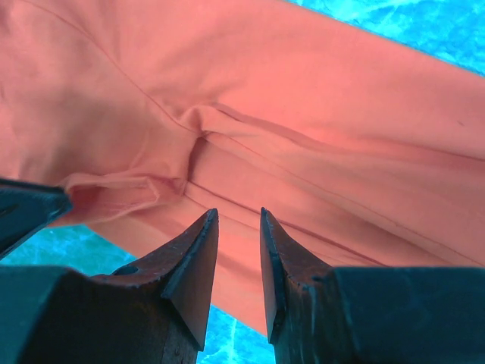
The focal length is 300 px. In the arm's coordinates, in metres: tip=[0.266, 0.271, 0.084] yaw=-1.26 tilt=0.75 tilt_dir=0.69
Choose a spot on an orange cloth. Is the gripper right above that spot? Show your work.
Orange cloth: at (167, 110)
Spot straight below the gripper: (274, 188)
Error right in the picture: about -0.077 m
Error up in the picture: about 0.056 m
Picture right, in the arm's axes = (cos(yaw), sin(yaw)) = (cos(-1.26), sin(-1.26)) = (0.306, -0.952)
Picture up, in the arm's axes = (-sin(yaw), cos(yaw)) = (0.952, 0.306)
Move = error right * picture right + error up * picture up = -0.077 * (0.306, -0.952) + 0.056 * (0.952, 0.306) = (0.030, 0.090) m
Target = tip + move = (0.266, 0.271) + (0.030, 0.090) = (0.296, 0.361) m
Distance to move = sqrt(0.030^2 + 0.090^2) = 0.095 m
Lined up (within 0.02 m)? 0.095 >= 0.02, so no
